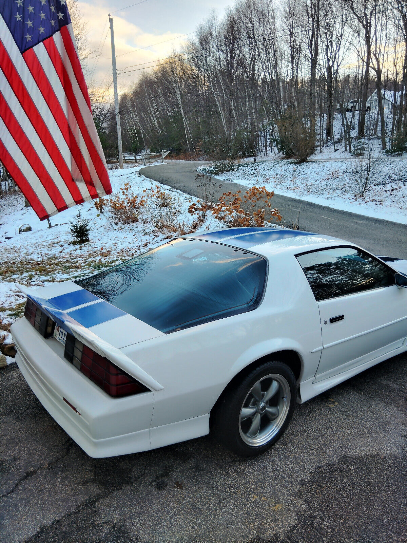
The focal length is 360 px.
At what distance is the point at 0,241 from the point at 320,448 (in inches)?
435

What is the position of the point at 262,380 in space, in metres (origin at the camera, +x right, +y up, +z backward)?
(0.38, -0.69, -2.33)

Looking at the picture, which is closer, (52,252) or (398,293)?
(398,293)

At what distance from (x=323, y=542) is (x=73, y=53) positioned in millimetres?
4779

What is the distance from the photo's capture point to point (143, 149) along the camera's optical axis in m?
56.2

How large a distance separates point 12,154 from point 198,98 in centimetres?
4550

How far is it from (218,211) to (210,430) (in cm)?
629

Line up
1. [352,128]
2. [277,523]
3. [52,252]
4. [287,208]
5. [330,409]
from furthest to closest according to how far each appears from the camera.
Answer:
[352,128] → [287,208] → [52,252] → [330,409] → [277,523]

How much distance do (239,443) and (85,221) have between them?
834cm

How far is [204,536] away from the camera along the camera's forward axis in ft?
5.97

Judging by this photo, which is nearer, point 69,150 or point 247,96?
point 69,150

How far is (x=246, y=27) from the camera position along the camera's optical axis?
3428 cm

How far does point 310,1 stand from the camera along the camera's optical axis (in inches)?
1058

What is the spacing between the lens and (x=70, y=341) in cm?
213

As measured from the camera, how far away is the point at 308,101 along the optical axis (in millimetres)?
30516

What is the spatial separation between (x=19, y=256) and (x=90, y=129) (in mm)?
5093

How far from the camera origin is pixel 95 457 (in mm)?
1841

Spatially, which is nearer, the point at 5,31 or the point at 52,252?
the point at 5,31

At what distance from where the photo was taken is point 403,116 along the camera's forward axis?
21016 mm

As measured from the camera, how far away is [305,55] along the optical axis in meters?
29.3

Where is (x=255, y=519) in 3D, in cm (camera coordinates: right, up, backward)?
(28, -131, -192)

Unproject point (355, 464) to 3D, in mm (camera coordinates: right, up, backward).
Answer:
(966, -1221, -2307)

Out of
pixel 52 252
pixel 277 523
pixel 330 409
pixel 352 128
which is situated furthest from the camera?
pixel 352 128
